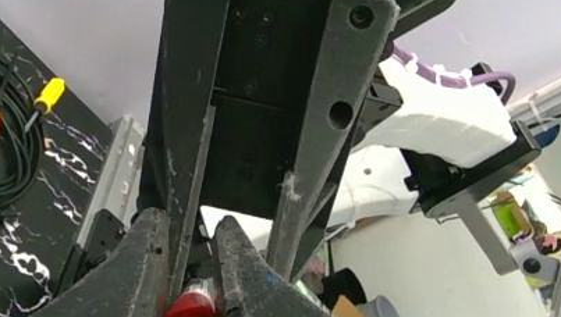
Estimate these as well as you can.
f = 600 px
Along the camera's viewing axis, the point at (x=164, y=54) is 7.7 inches out.
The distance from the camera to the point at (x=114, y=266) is 3.9 inches.
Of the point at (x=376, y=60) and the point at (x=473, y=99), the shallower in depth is the point at (x=376, y=60).
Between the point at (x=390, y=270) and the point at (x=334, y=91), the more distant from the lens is the point at (x=390, y=270).
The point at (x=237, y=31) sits 8.3 inches from the camera.
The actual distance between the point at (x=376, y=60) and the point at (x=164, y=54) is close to 2.7 inches.
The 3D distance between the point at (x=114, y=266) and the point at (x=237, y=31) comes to 5.1 inches.
